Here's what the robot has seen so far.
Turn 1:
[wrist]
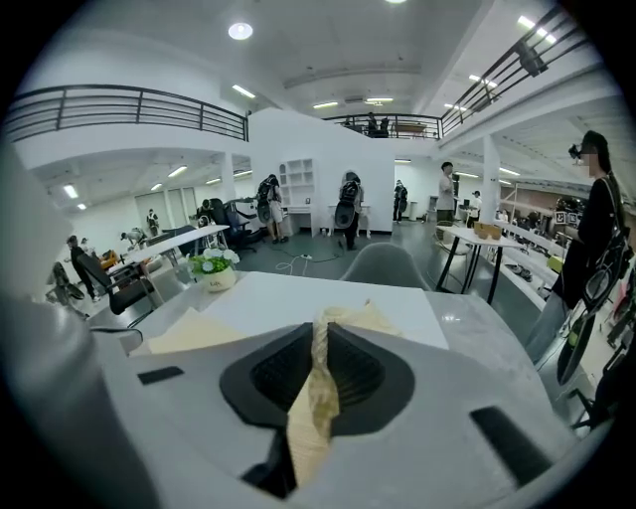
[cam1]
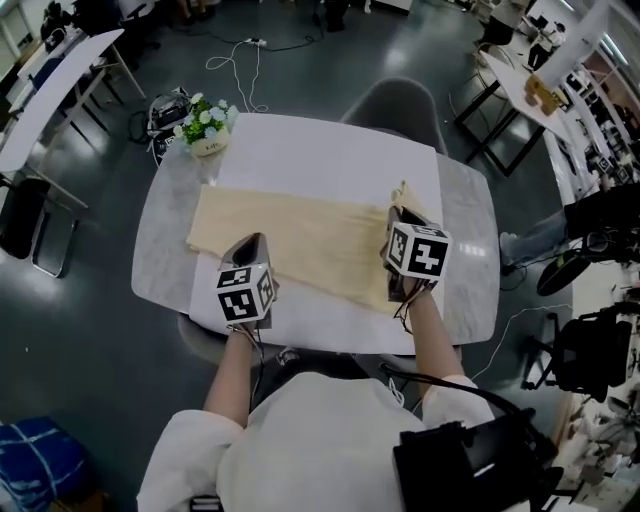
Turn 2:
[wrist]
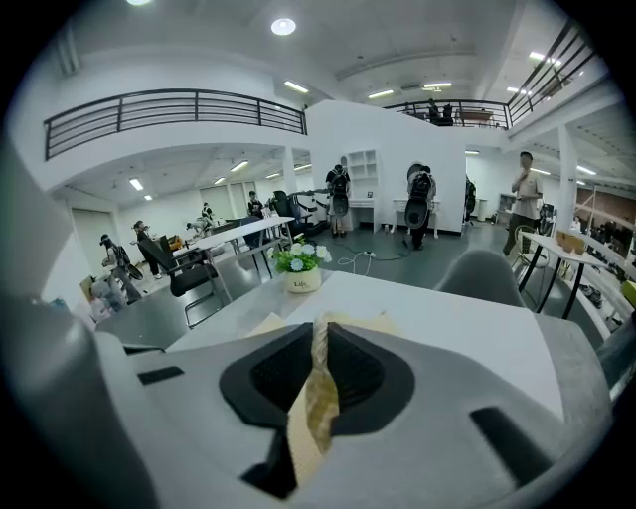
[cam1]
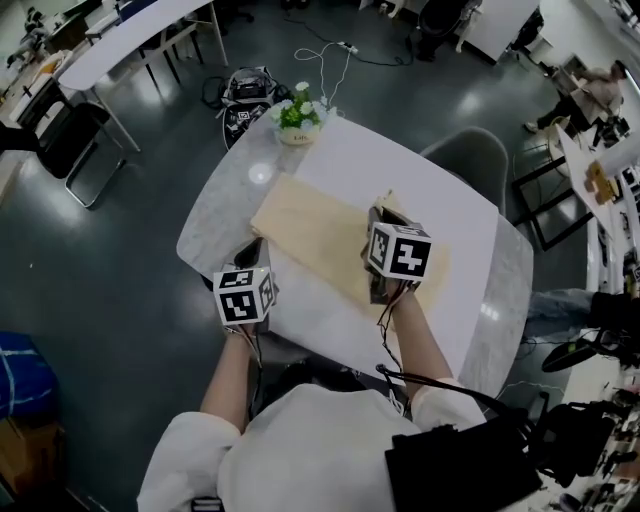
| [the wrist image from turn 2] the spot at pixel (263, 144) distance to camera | 10 feet |
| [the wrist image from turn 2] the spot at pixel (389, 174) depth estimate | 10 feet |
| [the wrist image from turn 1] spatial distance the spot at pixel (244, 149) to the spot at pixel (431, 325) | 17 feet |
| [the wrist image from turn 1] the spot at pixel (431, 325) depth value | 1 foot |
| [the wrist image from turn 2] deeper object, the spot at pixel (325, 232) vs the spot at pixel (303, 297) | the spot at pixel (325, 232) |
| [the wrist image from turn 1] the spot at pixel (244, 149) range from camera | 12 feet |
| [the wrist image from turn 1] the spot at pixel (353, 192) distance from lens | 8 feet |
